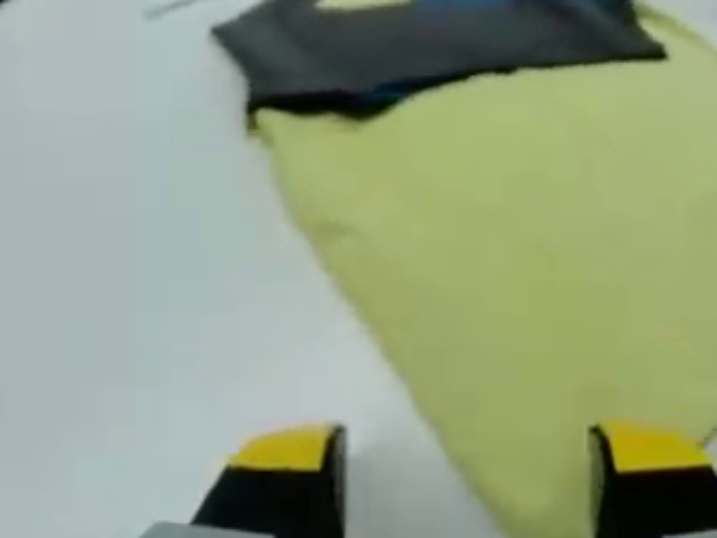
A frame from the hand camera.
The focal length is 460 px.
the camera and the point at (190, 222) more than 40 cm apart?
No.
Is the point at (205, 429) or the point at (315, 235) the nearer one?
The nearer one is the point at (205, 429).
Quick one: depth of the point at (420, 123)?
Somewhere near 21.8 cm.
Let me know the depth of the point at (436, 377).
Looks like 14.6 cm.
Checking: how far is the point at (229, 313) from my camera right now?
Approximately 17.0 cm.
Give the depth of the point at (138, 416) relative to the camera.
Roughly 14.9 cm from the viewpoint.
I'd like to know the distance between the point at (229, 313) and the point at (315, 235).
That's roughly 4.7 cm.
